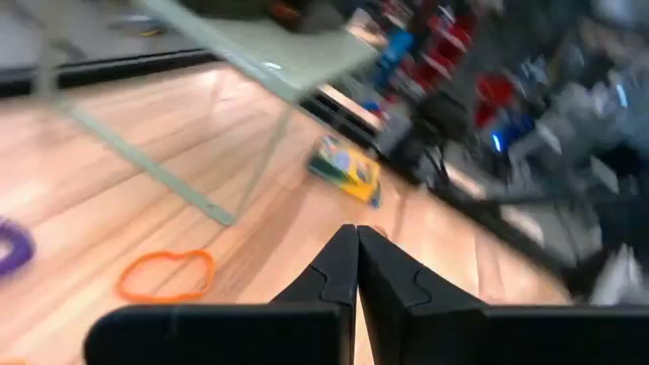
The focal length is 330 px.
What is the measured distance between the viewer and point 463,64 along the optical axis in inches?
20.50

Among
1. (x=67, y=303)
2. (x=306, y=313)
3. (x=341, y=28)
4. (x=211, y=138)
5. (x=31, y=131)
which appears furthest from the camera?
(x=341, y=28)

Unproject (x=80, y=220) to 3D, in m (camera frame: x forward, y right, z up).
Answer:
(0.245, -0.186, -0.026)

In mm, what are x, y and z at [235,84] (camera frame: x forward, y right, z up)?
(530, -148, 163)

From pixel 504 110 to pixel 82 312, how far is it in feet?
12.682

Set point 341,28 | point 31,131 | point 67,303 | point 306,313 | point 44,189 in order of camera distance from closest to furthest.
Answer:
1. point 306,313
2. point 67,303
3. point 44,189
4. point 31,131
5. point 341,28

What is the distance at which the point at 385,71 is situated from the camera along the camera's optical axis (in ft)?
11.353

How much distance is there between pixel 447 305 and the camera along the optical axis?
0.057 meters

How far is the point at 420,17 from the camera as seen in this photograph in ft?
10.861

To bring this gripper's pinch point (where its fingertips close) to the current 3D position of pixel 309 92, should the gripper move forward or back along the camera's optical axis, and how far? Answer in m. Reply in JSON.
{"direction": "forward", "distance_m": 0.152}

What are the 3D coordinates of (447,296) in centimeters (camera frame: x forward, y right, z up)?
(6.1, 2.2, -2.1)

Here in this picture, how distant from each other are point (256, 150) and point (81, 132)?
0.182 meters

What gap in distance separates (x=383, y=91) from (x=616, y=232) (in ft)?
10.271

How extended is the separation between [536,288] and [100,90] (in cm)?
66.3

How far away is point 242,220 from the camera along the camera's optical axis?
12.79 inches

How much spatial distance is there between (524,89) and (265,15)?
12.085ft

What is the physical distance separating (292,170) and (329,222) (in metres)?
0.089

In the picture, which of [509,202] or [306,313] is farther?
[509,202]

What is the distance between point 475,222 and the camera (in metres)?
0.578

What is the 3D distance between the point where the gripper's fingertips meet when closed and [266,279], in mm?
199

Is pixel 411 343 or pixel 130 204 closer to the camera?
pixel 411 343

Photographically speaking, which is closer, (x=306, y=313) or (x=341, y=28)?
(x=306, y=313)

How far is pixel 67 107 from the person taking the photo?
321mm

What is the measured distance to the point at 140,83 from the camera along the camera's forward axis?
41.0 centimetres

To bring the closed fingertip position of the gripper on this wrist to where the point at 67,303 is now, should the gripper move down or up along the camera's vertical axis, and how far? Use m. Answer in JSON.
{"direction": "down", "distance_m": 0.055}

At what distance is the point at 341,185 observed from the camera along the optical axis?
17.74 inches

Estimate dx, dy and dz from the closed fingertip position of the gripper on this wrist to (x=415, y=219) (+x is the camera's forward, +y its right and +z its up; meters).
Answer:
(0.381, 0.121, -0.032)
